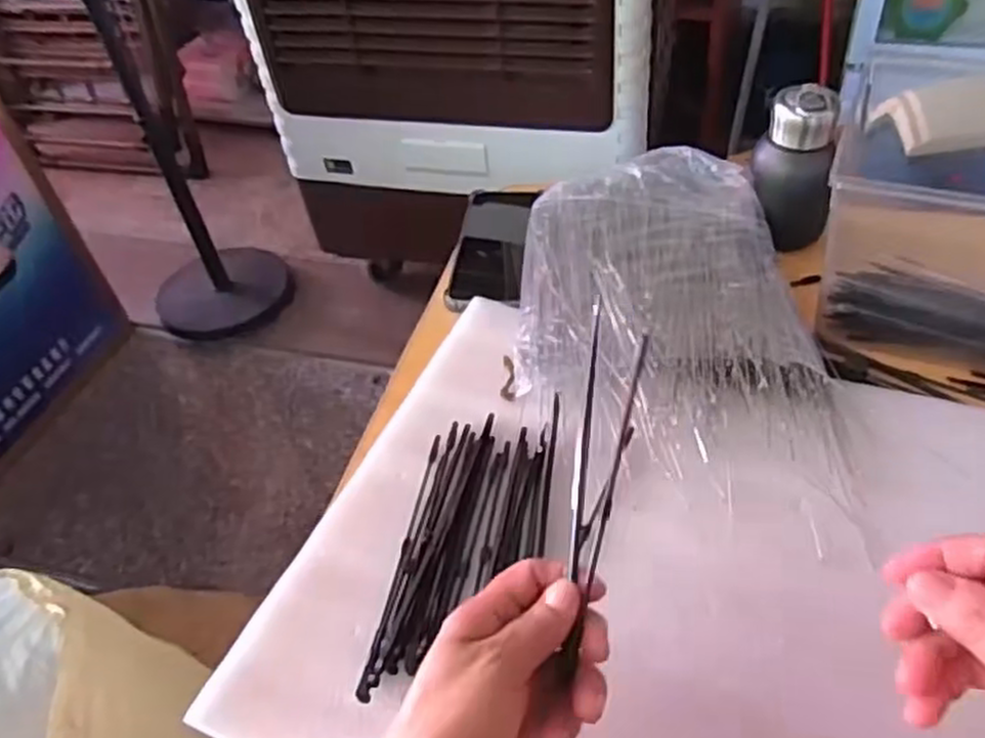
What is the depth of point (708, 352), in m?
0.540
